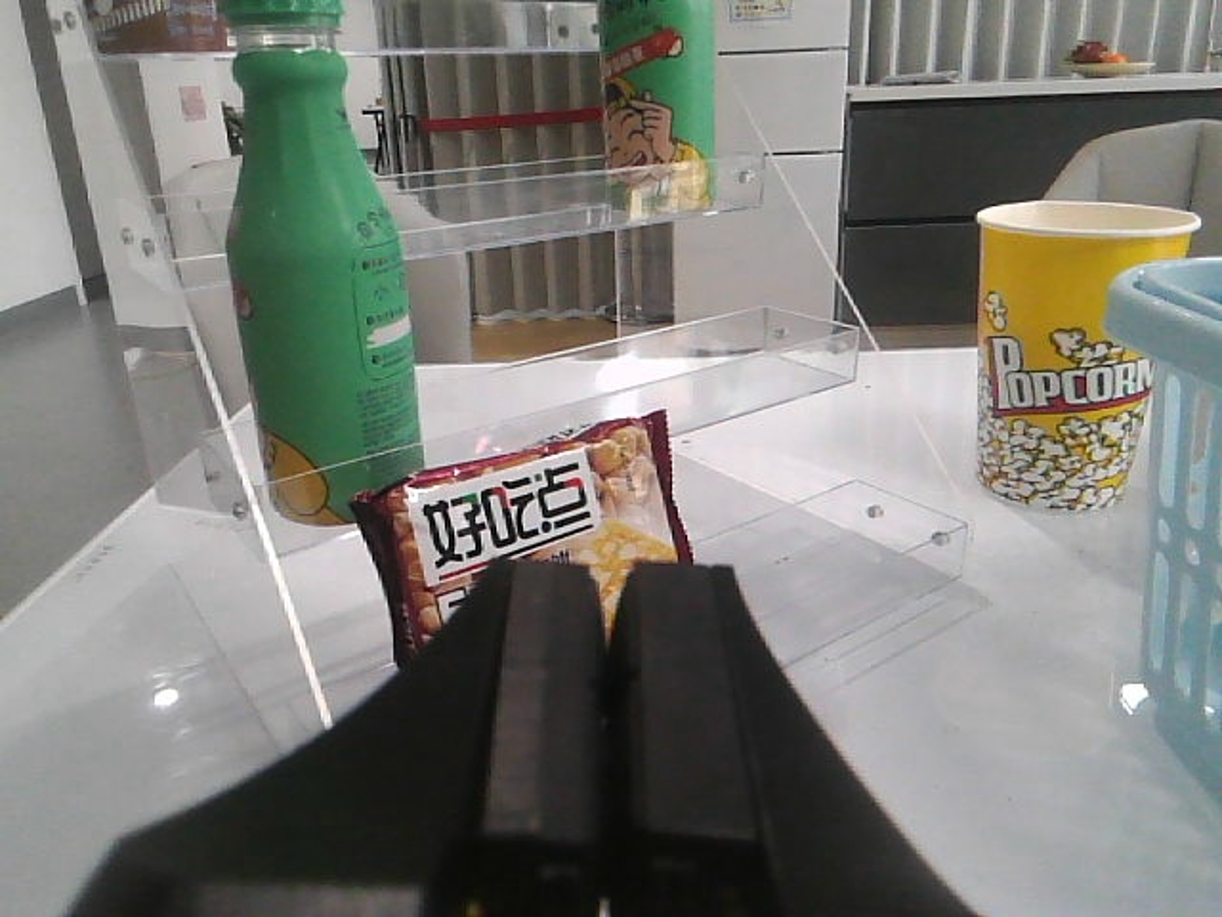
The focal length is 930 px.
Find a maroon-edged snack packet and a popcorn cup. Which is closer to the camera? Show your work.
Maroon-edged snack packet: pixel (583, 497), depth ≈ 38.5 cm
Popcorn cup: pixel (1062, 390), depth ≈ 55.4 cm
Compare the depths: 38.5 < 55.4
Closer: maroon-edged snack packet
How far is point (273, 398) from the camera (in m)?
0.366
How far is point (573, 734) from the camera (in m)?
0.082
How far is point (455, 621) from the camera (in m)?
0.098
